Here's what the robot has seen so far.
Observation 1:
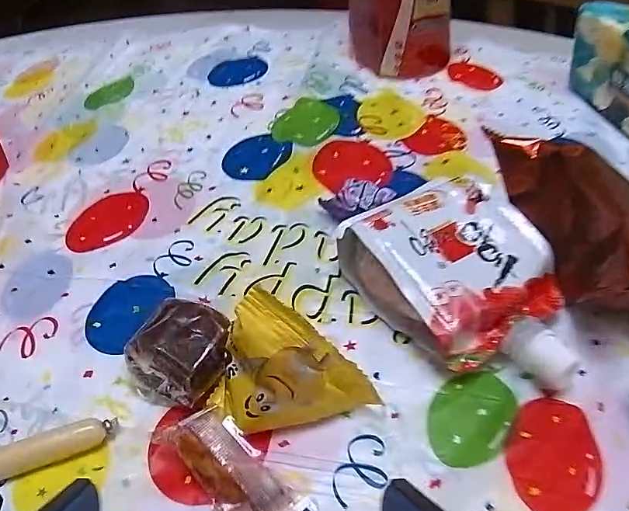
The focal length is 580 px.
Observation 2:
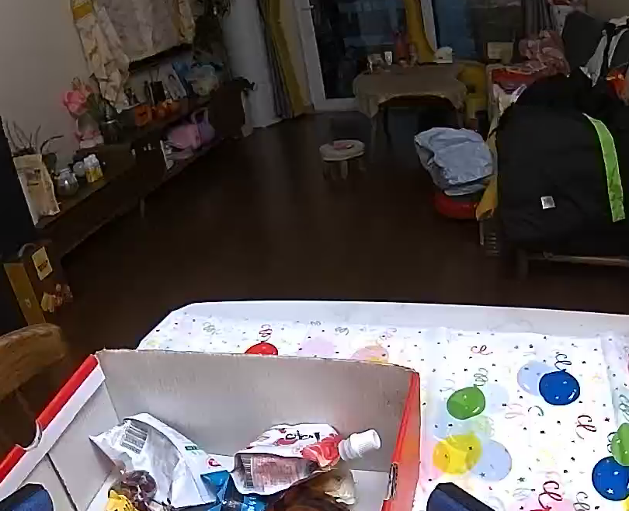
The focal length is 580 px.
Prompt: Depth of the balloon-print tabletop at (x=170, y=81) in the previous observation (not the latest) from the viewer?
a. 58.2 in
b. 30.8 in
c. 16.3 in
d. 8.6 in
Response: c

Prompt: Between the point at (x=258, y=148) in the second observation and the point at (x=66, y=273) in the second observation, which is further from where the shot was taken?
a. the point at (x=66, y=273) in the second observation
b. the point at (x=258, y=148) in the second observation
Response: b

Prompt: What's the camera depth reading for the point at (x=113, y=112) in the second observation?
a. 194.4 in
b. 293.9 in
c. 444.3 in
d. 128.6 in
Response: d

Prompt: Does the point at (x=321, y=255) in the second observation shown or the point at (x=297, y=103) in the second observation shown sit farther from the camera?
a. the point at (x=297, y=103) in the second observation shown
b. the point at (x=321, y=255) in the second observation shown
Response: a

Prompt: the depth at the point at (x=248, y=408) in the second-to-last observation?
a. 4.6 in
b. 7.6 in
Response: b

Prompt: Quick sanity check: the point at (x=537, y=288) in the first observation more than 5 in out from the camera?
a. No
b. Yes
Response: b

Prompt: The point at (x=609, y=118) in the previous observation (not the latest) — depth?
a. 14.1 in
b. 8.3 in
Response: a

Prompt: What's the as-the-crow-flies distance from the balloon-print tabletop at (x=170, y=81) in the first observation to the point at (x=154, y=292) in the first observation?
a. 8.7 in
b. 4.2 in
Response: a

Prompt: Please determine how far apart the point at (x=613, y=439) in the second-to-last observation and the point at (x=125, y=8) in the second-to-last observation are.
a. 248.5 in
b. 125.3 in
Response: b

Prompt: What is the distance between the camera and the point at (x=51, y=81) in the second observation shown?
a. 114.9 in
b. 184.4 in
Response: a

